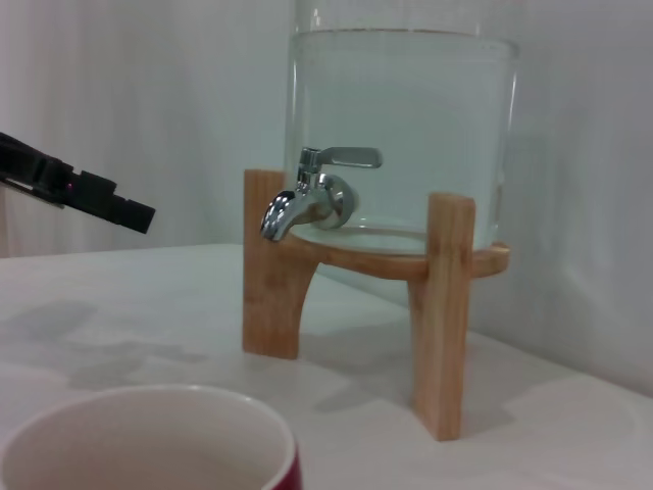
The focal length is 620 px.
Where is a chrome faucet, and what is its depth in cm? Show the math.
Position in the image: (322, 199)
Endpoints: (297, 179), (352, 211)
Apparent span = sqrt((352 - 297)**2 + (211 - 179)**2) = 64 px
Physical span ~ 3.8 cm
Depth = focal length * physical span / apparent span = 620 * 3.8 / 64 = 36.8 cm
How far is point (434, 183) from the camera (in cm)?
36.5
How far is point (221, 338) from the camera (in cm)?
54.3
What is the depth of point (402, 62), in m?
0.353
